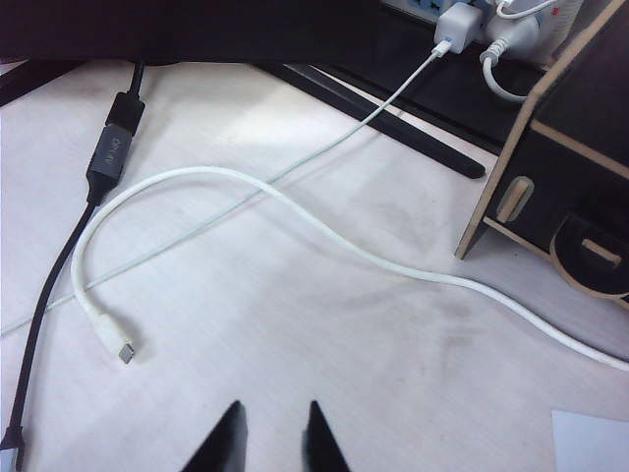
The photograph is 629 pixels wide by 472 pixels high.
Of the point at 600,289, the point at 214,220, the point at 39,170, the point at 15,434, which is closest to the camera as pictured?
the point at 600,289

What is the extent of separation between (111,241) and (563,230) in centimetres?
25.2

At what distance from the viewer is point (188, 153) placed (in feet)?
1.064

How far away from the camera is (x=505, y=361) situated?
0.236m

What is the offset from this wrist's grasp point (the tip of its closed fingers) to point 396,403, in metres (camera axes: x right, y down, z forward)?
(0.047, 0.047, 0.129)

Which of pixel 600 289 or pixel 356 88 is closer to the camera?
pixel 600 289

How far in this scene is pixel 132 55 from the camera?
1.009 feet

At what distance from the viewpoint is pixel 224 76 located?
375mm

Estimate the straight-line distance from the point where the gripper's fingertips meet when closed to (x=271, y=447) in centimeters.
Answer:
13.5

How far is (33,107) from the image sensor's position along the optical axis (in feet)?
1.161

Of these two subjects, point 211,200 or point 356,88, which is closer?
point 211,200

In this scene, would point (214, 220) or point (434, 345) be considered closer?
point (434, 345)

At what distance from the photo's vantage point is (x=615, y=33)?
0.197 meters

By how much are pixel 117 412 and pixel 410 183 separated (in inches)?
8.70

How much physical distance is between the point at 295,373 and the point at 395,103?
21.9cm

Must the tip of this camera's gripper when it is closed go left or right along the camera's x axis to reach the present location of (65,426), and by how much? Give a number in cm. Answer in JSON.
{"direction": "left", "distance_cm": 11.6}

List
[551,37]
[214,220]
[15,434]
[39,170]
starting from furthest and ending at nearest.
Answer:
[551,37], [39,170], [214,220], [15,434]

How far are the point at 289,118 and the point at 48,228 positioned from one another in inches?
7.17

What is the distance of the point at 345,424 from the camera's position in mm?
219

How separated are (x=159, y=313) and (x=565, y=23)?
35.4 centimetres

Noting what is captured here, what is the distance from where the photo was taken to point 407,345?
24.1 centimetres

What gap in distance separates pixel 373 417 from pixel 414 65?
0.280 m

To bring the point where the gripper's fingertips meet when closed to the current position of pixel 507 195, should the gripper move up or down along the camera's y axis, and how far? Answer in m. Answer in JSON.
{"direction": "up", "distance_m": 0.056}

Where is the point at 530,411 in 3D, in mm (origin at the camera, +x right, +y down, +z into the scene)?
(103, 87, 221)

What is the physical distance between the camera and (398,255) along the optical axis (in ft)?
0.897

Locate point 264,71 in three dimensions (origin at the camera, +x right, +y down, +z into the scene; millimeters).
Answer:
(-47, -138, 379)

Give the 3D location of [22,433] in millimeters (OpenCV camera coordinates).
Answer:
(-145, 97, 217)
